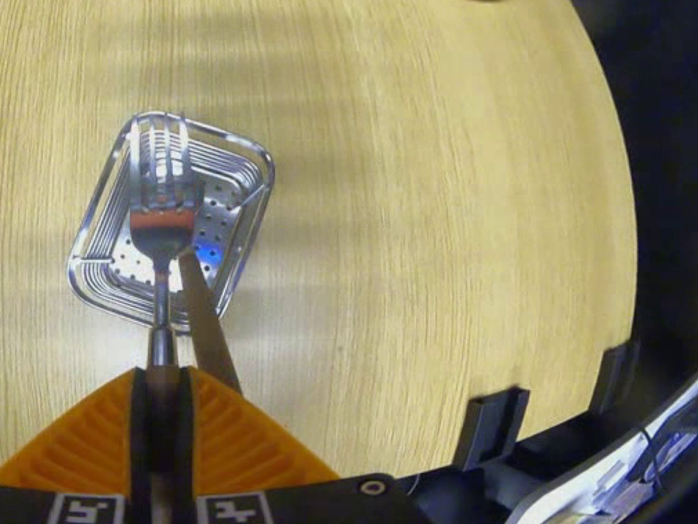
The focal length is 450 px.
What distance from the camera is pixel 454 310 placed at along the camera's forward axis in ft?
1.127

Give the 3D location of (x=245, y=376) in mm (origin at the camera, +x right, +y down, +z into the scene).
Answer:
(-65, 91, 300)

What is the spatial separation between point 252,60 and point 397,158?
0.133 m

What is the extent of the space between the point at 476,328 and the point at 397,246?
10.4 centimetres

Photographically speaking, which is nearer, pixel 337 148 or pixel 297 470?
pixel 297 470

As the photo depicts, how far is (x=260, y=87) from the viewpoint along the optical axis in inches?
11.56

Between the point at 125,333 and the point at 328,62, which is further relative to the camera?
the point at 328,62

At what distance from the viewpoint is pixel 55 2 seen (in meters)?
0.243

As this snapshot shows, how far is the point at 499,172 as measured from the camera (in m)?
0.351

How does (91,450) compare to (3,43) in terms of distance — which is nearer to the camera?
(91,450)

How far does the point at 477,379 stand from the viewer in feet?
1.169

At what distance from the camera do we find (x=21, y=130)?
0.791 ft

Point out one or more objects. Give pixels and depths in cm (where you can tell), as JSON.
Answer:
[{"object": "metal fork", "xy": [165, 191]}, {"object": "wooden table", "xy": [429, 228], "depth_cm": 33.3}, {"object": "spoon", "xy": [209, 328]}, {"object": "wire cutlery holder", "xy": [111, 245]}]

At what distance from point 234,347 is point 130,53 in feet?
0.833

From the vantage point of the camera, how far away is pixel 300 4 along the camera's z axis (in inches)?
11.93

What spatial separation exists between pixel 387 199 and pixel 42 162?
247mm

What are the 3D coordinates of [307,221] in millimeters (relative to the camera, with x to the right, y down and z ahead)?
(-28, -31, 307)

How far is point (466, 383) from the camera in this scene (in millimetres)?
353
